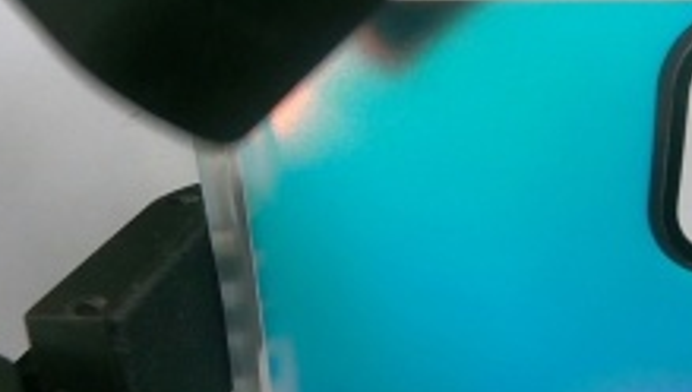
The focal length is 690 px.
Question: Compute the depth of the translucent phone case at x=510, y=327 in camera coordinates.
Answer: That's 7.4 cm.

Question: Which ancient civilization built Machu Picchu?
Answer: Machu Picchu was built by the Inca in the 15th century, so it isn't actually ancient.

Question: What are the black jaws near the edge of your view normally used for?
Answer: Gripping and holding objects.

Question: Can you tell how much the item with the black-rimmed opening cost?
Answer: No, I can't tell its price.

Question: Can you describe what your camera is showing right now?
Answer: A flat, glossy surface shading from turquoise to blue fills most of the view, with a clear strip along its left edge and part of a black-rimmed opening at the right. Dark gripper parts show at the top and lower left, against a pale grey background. The picture is rather blurry.

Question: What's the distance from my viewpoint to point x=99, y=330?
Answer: About 6.5 cm from the camera.

